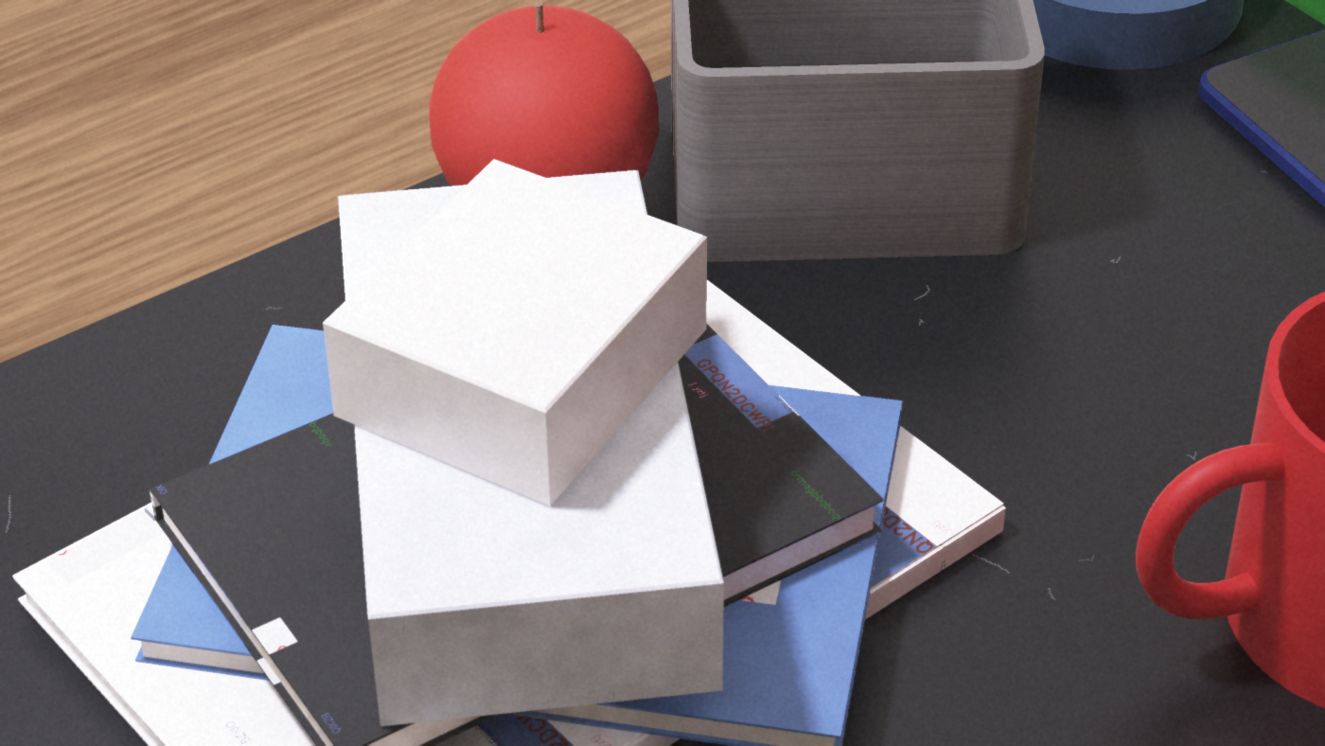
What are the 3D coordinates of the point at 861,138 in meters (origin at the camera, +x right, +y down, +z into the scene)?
(0.063, -0.074, 0.857)

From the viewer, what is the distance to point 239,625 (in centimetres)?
73.8

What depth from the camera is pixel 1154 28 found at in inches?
37.68

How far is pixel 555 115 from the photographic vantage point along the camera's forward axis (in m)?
0.853

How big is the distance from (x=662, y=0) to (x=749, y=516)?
190.6cm

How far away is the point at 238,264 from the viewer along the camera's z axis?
2.918 feet

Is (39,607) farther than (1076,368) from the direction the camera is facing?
No

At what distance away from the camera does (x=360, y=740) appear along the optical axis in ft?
2.269

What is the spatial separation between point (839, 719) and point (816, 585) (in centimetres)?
4.9

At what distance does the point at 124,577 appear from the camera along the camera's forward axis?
2.517 ft

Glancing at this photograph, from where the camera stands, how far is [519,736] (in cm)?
72.3

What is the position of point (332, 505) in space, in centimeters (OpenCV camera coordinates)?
(-9.2, 3.7, 75.6)

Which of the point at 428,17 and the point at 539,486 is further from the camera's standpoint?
the point at 428,17

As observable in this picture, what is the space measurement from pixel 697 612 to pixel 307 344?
19.9 centimetres

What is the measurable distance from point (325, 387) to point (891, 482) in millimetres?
172

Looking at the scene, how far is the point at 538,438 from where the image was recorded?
0.680 metres

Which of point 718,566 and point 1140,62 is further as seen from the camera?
point 1140,62
